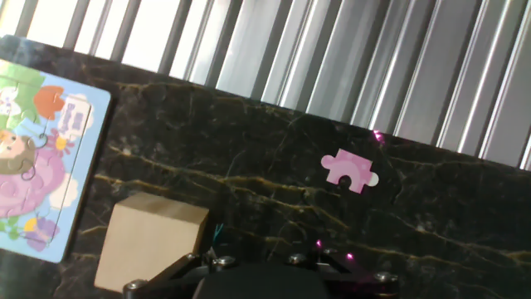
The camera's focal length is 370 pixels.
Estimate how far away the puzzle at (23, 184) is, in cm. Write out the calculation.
True size ≈ 14.9 cm
Edges: (5, 249), (56, 76)
Apparent size = √((56 - 5)² + (249 - 76)²) = 180 px
Depth = focal length × true size / apparent size = 370 × 14.9 / 180 = 30.6 cm
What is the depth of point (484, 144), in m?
0.331
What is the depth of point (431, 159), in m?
0.328
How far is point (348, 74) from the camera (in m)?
0.326
